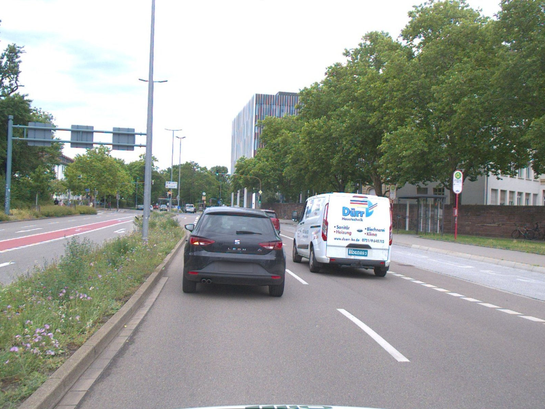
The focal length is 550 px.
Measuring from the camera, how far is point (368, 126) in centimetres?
4858

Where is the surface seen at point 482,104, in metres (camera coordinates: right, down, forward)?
(13.41, -6.09, 35.42)

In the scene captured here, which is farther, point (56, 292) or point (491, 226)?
point (491, 226)

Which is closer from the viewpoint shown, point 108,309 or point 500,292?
point 108,309

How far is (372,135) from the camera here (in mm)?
47431

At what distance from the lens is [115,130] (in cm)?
4486

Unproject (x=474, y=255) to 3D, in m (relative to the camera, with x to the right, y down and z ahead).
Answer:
(7.55, 1.83, 20.73)

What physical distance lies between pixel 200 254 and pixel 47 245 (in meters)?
14.2

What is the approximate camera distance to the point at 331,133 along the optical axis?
49.8 metres

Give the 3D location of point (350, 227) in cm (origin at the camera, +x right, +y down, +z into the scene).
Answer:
(183, 51, 1291)

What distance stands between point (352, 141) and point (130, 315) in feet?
135

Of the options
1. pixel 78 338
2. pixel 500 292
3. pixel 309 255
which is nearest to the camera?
pixel 78 338

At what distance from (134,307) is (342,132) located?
4072cm

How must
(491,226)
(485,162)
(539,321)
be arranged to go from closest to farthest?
1. (539,321)
2. (491,226)
3. (485,162)

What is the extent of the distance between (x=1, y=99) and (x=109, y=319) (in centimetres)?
5209

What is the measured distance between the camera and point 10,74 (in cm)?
5446

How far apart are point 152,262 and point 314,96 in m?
40.9

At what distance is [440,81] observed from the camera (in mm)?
40540

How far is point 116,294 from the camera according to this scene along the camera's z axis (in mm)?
7987

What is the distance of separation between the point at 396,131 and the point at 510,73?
29.0 feet

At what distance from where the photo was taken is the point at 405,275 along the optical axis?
1468 cm

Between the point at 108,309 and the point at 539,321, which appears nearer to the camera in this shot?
the point at 108,309

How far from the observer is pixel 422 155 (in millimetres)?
44759
